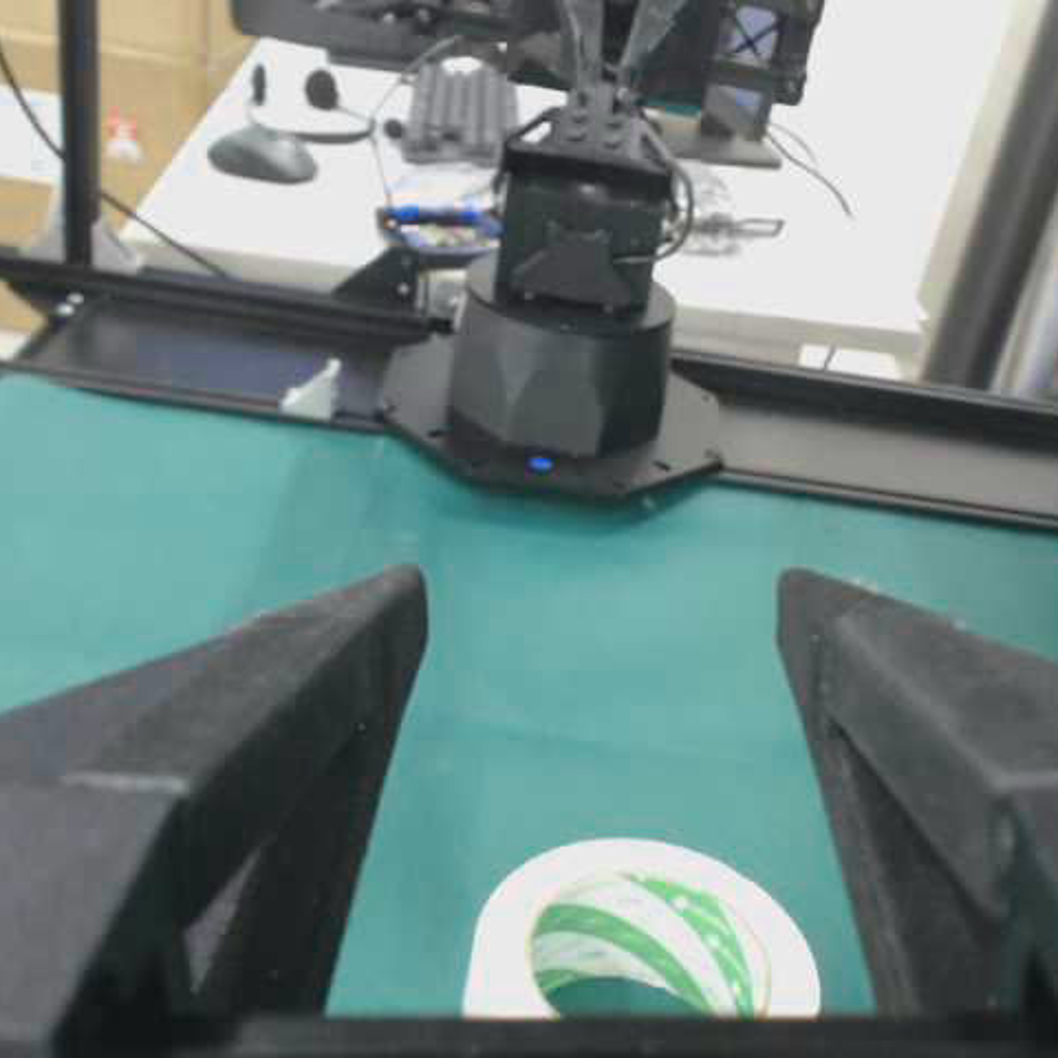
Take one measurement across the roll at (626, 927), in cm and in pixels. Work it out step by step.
True size ≈ 10.6 cm
Edges: (474, 927), (796, 927)
Size in the image = 796 − 474 = 322 px
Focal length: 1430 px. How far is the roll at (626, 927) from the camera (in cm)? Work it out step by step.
Depth = focal length × true size / size in the image = 1430 × 10.6 / 322 = 47.1 cm
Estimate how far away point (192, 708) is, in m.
0.10
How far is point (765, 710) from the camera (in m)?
0.67
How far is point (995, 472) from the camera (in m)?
0.94
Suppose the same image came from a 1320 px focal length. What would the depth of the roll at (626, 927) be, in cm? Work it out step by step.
Depth = focal length × true size / size in the image = 1320 × 10.6 / 322 = 43.5 cm
